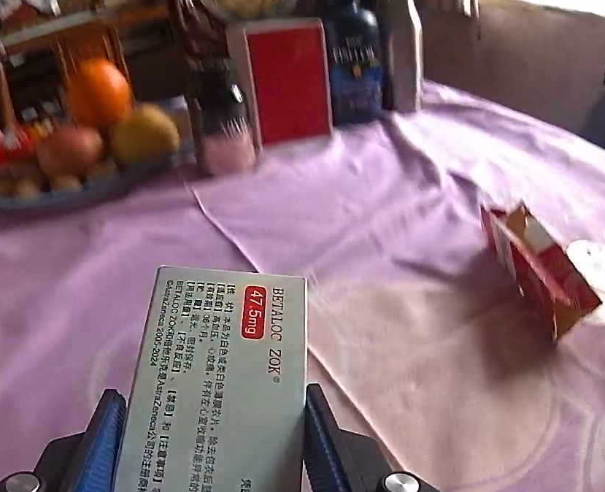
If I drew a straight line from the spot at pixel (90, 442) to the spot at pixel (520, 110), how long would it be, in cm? 152.0
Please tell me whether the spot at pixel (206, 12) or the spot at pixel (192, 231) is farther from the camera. spot at pixel (206, 12)
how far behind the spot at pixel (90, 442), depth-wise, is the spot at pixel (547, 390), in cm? 12.5
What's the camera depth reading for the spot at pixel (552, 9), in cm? 104.2
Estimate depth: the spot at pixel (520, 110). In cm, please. 130.0
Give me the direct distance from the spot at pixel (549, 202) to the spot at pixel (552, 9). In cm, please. 106.9
